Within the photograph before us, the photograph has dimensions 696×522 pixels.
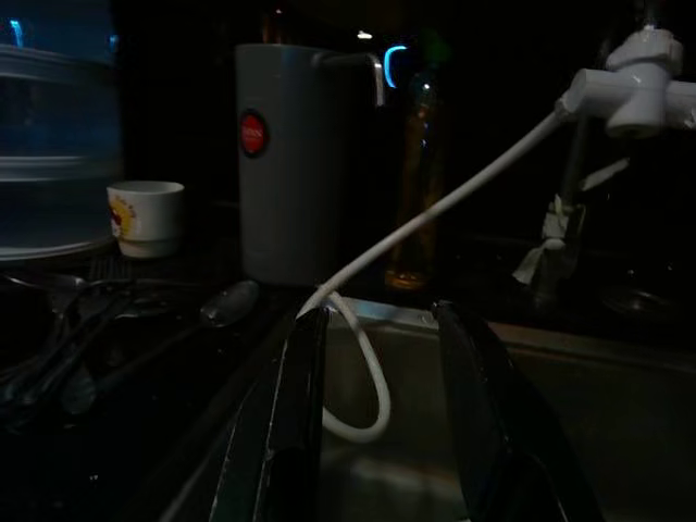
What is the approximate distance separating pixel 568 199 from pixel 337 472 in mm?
375

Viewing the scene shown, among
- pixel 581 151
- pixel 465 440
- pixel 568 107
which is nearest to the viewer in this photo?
pixel 465 440

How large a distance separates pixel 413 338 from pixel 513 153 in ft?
0.690

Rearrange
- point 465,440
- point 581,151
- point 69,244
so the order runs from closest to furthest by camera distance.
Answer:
point 465,440, point 581,151, point 69,244

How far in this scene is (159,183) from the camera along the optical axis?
54.4 centimetres

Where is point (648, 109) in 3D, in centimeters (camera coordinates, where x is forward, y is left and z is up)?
(26.2, -18.0, 8.6)

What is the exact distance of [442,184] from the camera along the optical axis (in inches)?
17.86

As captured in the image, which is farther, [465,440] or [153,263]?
[153,263]

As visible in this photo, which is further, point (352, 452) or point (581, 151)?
point (352, 452)

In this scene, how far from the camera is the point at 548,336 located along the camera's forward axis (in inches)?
17.52

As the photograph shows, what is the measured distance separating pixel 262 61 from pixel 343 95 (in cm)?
7.9

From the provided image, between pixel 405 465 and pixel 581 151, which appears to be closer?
pixel 581 151

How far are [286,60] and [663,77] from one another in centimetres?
28.3

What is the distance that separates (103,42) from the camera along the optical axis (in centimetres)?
52.9

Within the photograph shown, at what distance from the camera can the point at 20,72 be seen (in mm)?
409

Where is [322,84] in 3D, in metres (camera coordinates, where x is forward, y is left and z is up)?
(0.398, 0.023, 0.154)

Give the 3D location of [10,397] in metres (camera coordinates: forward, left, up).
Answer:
(0.255, 0.197, -0.084)

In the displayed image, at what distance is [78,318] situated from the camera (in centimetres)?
34.7

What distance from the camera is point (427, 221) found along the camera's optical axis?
1.355 ft

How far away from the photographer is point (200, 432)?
0.266 m

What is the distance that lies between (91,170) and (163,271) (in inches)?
5.37

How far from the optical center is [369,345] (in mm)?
438

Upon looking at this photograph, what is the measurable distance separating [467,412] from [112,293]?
0.395 metres
